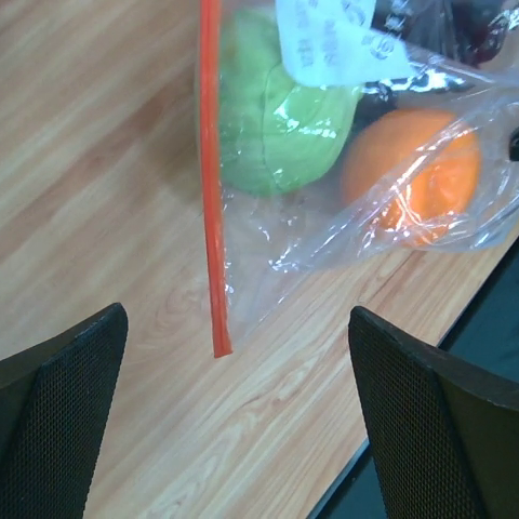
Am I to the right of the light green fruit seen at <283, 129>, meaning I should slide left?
No
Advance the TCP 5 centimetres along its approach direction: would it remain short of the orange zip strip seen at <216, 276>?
No
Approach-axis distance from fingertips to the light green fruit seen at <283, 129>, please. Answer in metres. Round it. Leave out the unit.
0.09
